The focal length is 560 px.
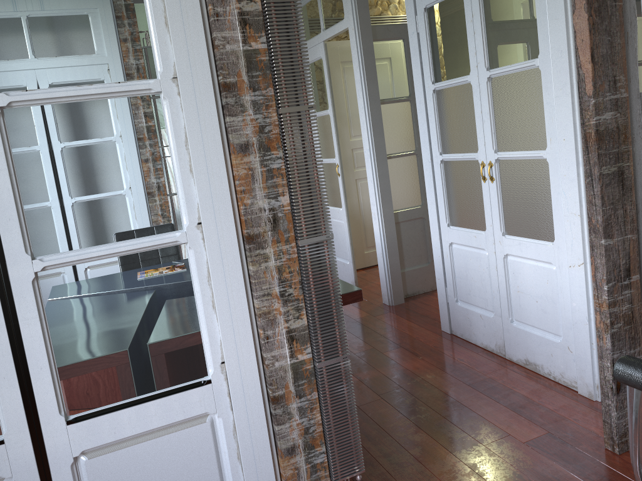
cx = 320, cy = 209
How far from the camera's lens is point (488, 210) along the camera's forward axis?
3.09 metres

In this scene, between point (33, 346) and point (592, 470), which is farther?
point (592, 470)

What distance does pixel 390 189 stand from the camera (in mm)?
4304

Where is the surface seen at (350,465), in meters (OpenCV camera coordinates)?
(0.10, 0.83, 1.80)

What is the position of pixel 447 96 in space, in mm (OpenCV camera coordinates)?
(744, -669, 3270)

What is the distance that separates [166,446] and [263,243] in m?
0.66

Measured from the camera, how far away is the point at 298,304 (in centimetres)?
172

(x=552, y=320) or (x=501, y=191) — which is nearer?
(x=552, y=320)

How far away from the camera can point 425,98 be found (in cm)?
345

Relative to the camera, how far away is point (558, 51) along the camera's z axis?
8.00 feet

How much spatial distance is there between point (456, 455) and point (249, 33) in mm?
1877

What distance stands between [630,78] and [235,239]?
5.33 ft

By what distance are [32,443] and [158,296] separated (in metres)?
0.49

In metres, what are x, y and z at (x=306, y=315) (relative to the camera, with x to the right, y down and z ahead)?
(-0.04, 0.33, 1.74)

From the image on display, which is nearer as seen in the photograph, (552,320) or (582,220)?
(582,220)

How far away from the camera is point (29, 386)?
1.47 metres

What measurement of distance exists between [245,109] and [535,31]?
5.37 ft

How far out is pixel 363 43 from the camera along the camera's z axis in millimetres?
4131

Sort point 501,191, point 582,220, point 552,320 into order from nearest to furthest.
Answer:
point 582,220
point 552,320
point 501,191

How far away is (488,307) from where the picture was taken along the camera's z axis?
3.26 meters

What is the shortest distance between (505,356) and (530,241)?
76 cm

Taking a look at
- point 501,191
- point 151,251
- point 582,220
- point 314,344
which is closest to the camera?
point 151,251

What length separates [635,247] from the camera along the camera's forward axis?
214 centimetres
